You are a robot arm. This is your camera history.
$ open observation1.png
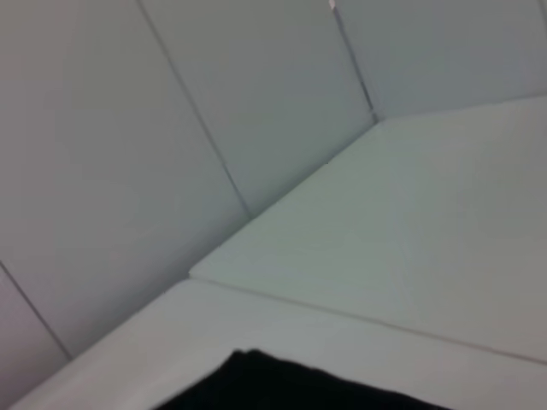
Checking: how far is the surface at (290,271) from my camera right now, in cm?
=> Approximately 70.2 cm.
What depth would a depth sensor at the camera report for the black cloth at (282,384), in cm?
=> Approximately 49.5 cm.
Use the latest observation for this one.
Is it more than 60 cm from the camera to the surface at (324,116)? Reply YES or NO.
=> YES.
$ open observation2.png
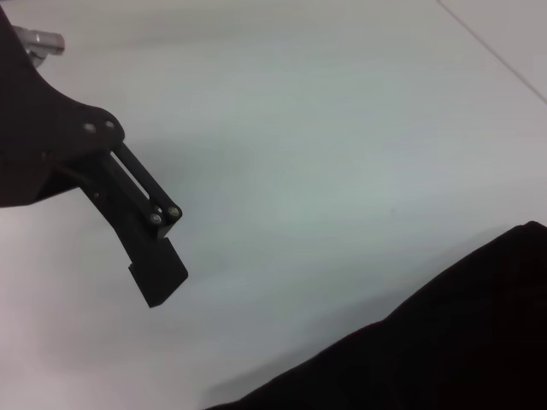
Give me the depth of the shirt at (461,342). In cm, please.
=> Approximately 26.9 cm.
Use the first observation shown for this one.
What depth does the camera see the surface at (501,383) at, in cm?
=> Approximately 39.9 cm.
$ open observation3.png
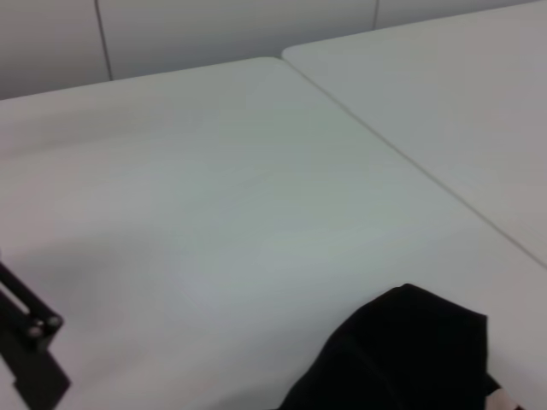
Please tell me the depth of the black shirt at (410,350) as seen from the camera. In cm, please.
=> Approximately 30.8 cm.
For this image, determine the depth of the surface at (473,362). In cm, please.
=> Approximately 30.0 cm.
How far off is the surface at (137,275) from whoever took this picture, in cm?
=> Approximately 36.0 cm.
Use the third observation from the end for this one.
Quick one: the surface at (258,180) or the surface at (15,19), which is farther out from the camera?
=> The surface at (258,180).
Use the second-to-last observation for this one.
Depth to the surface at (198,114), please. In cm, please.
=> Approximately 40.2 cm.
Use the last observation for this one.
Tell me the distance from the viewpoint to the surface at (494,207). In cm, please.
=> Approximately 43.3 cm.
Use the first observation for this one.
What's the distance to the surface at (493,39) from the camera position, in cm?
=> Approximately 87.5 cm.
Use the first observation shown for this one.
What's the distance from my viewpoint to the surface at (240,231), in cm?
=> Approximately 91.2 cm.
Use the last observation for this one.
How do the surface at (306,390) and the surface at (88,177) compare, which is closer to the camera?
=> The surface at (306,390).
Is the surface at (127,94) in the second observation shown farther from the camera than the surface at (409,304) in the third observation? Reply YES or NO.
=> YES.
